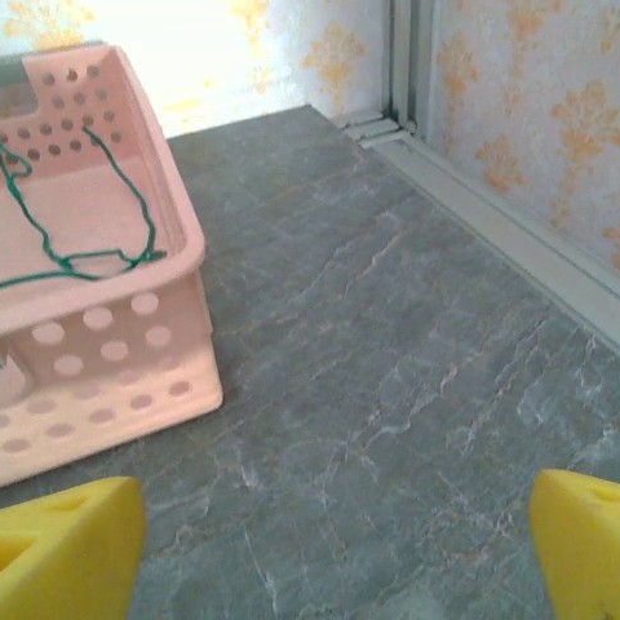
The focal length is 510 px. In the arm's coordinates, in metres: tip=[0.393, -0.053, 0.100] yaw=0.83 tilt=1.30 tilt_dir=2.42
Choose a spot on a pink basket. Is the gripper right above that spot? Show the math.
Pink basket: pixel (109, 349)
Where the gripper would land: below the image
Offset right in the image ≈ -0.076 m
Offset up in the image ≈ 0.066 m
Image right, in the arm's axes = (cos(yaw), sin(yaw)) = (cos(0.83), sin(0.83)) = (0.675, 0.738)
Image up, in the arm's axes = (-sin(yaw), cos(yaw)) = (-0.738, 0.675)
Move = offset right * image right + offset up * image up = -0.076 * (0.675, 0.738) + 0.066 * (-0.738, 0.675) = (-0.100, -0.012) m
Goal = tip + move = (0.393, -0.053) + (-0.100, -0.012) = (0.293, -0.065) m
Length of the move = sqrt((-0.100)^2 + (-0.012)^2) = 0.101 m
Lined up (within 0.02 m)? 0.101 >= 0.02, so no
